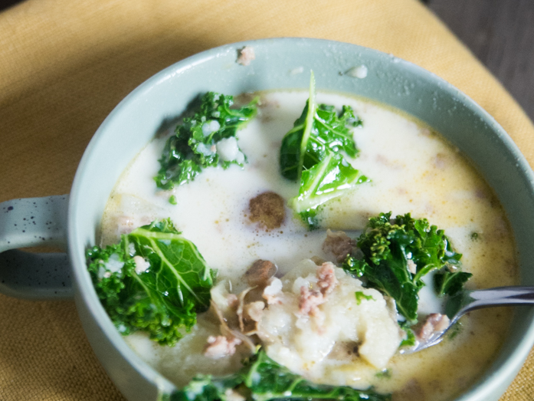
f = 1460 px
(1) which is deeper the surface at (43, 20) or the creamy white soup at pixel (308, 260)
a: the creamy white soup at pixel (308, 260)
b: the surface at (43, 20)
Solution: b: the surface at (43, 20)
(2) Can you tell how far the bowl handle at pixel (18, 237) is from the camera?
a: 16.1 inches
b: 25.2 inches
Solution: a: 16.1 inches
(3) Relative to the camera, is the kale leaf in soup at pixel (204, 139) nearer than the surface at (327, 15)?
a: Yes
b: No
Solution: a: Yes
(4) Determine whether the surface at (141, 167) is located at a distance greater than 7.8 inches from the camera.
a: Yes
b: No
Solution: a: Yes
(5) What depth would a depth sensor at the camera report for the surface at (449, 164)?
a: 17.6 inches
b: 8.3 inches
Solution: a: 17.6 inches
